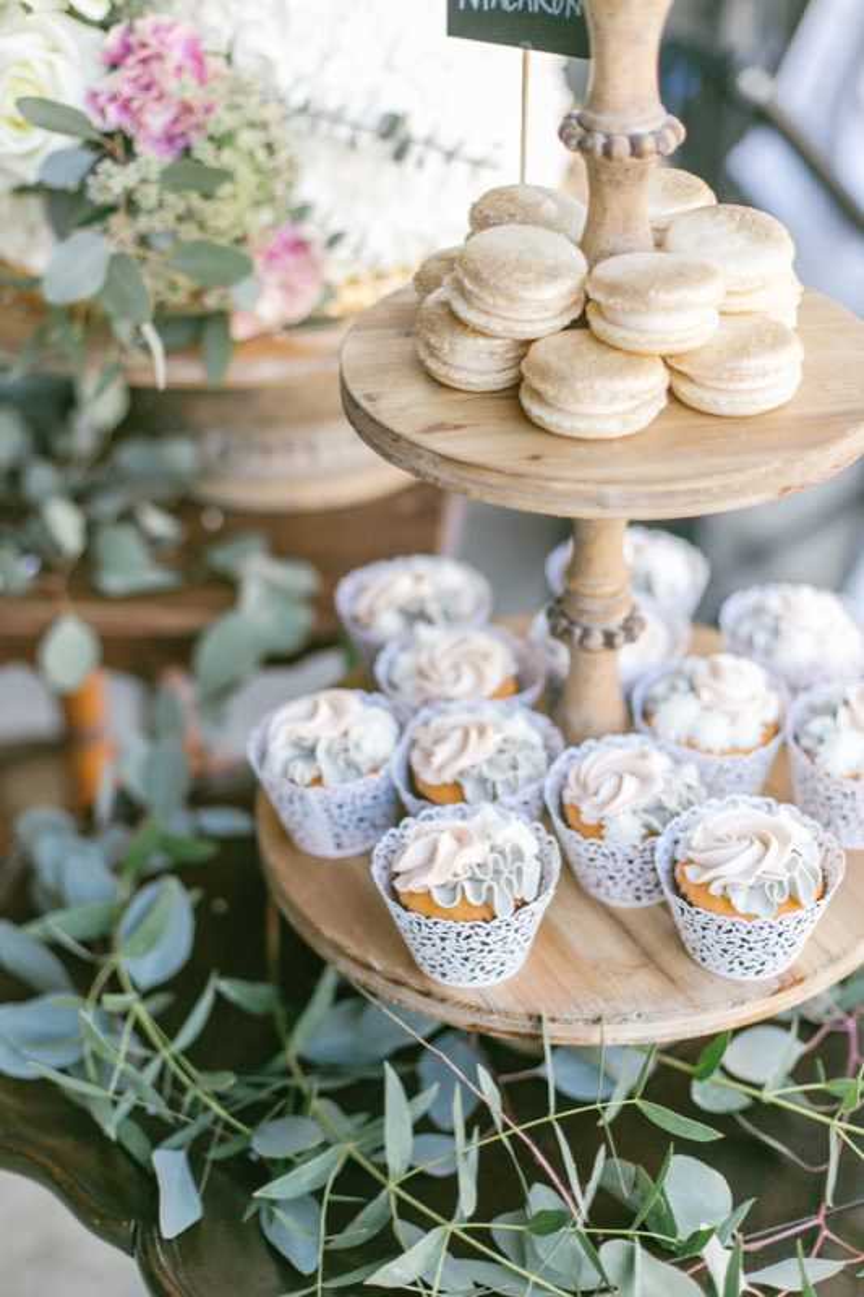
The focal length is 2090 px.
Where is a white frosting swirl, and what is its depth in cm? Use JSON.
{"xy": [472, 861], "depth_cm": 82.4}
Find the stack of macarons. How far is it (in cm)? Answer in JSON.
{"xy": [629, 312], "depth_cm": 73.9}
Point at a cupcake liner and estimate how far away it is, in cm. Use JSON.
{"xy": [744, 934], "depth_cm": 79.8}
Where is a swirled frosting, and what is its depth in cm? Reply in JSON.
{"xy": [754, 860], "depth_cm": 81.6}
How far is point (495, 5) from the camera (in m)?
0.795
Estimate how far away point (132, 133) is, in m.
0.917
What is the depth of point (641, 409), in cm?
74.6
